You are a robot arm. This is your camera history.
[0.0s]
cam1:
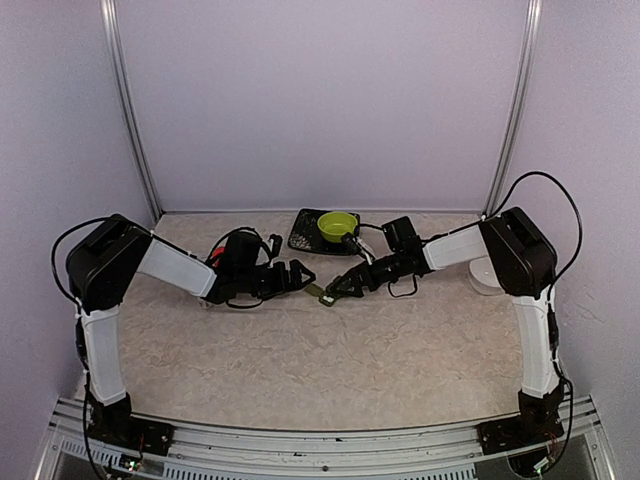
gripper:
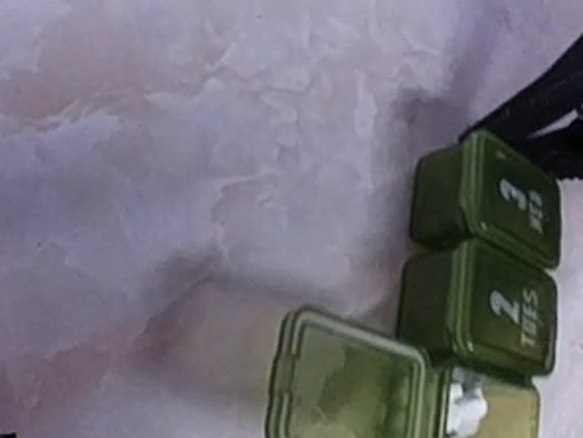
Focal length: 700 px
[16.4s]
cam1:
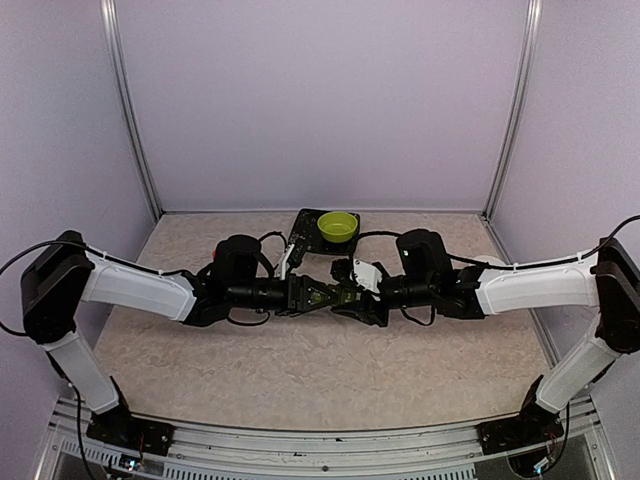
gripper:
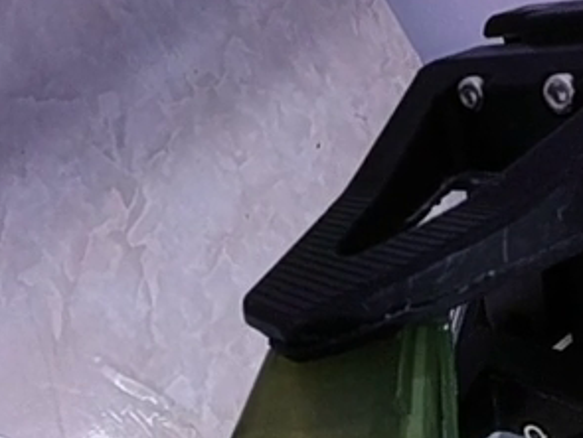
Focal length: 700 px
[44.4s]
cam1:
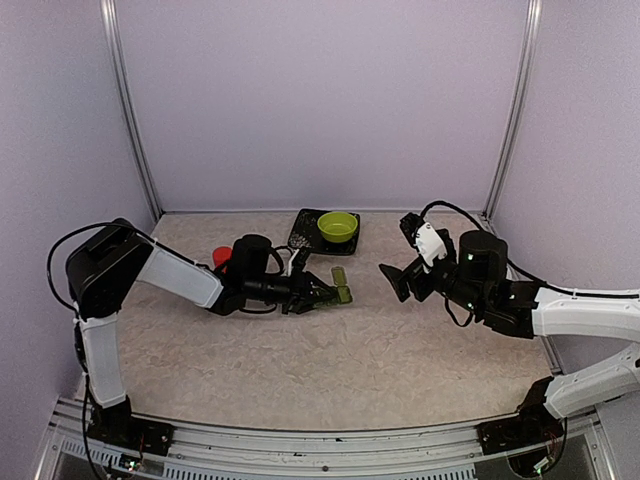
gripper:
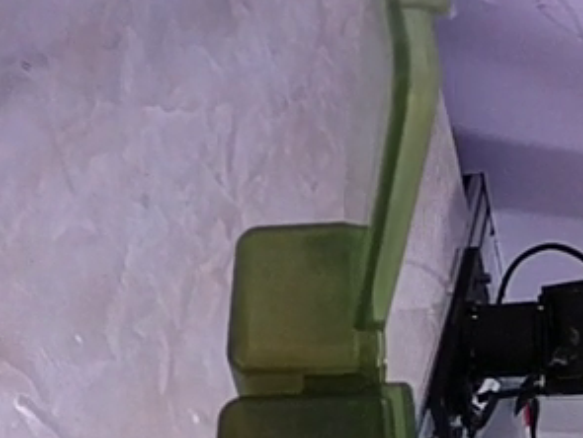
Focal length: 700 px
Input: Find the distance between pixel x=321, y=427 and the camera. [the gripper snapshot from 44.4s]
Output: 3.2 inches.
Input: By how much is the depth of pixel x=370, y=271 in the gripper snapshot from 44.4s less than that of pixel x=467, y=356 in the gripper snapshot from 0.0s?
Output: 2.6 inches.
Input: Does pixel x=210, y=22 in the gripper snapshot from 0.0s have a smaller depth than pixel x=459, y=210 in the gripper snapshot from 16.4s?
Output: No.
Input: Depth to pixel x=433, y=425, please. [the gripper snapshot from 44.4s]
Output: 19.1 inches.
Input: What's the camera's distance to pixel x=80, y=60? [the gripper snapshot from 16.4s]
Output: 11.3 inches.
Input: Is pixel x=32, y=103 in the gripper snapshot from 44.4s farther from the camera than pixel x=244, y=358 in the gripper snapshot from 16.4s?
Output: No.
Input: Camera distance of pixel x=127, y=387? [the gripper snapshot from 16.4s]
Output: 10.2 inches.
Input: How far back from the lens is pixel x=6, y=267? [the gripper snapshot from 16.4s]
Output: 9.2 inches.
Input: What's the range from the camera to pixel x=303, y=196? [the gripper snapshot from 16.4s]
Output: 15.5 inches.
